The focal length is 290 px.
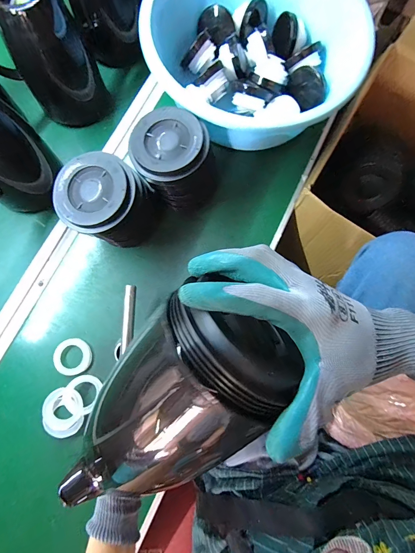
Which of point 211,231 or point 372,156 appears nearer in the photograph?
point 211,231

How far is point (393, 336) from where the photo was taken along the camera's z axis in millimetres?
215

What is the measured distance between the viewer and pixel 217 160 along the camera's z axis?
0.58 meters

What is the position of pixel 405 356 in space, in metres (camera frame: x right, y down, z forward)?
(0.143, 0.057, 0.212)

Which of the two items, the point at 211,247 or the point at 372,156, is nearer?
the point at 211,247

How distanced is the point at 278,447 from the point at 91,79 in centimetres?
63.3

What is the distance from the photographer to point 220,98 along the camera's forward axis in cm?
56.0

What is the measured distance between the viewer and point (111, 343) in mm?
500

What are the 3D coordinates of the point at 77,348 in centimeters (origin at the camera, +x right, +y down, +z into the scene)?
(-21.6, 12.0, 49.0)

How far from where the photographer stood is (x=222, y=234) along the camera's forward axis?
56.1cm

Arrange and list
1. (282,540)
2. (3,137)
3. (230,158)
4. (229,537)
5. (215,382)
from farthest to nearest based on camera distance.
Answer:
(230,158), (3,137), (229,537), (282,540), (215,382)

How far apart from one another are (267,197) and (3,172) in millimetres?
459

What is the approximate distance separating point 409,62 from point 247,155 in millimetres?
455

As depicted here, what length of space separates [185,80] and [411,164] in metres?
0.51

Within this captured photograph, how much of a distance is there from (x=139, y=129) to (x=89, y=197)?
130 millimetres

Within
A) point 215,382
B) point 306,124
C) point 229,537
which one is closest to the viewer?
point 215,382

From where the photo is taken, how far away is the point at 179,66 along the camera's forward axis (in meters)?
0.58

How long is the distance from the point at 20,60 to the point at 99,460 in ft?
1.89

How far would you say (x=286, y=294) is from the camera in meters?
0.20

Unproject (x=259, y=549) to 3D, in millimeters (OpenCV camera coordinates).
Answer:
(63, 329, 356)

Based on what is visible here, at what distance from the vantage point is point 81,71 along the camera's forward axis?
20.02 inches

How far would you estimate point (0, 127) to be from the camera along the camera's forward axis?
1.387ft

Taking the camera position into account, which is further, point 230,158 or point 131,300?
point 230,158
